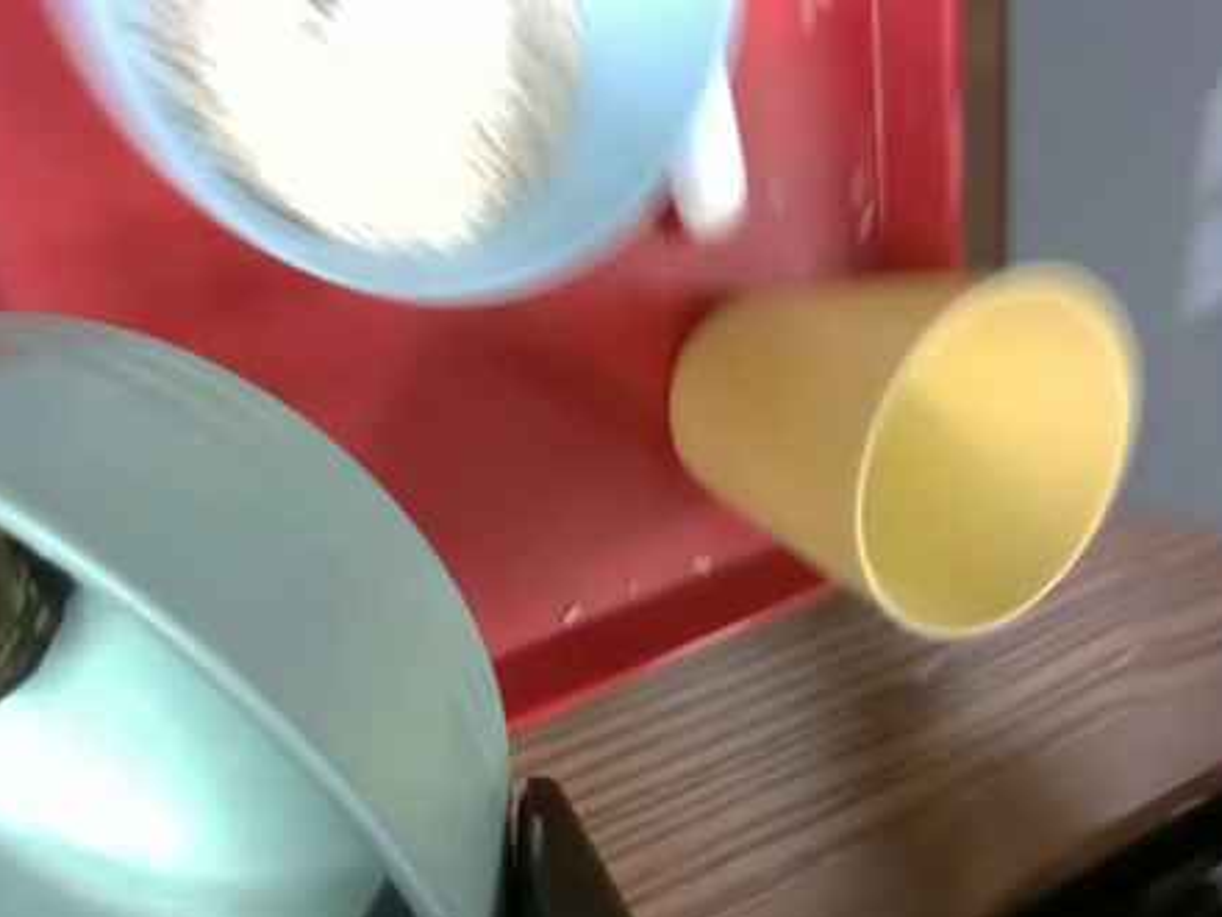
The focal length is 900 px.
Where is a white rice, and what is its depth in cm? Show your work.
Pixel: (379, 109)
Edges: (187, 125), (567, 125)
Span in pixels = 567 − 187 = 380 px
Actual span ≈ 7.5 cm
Depth = focal length × actual span ÷ span in pixels = 900 × 7.5 ÷ 380 = 17.8 cm
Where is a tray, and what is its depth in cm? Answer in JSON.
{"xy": [495, 404], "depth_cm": 22.5}
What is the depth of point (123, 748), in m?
0.112
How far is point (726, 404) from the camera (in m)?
0.215
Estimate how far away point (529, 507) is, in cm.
23.8
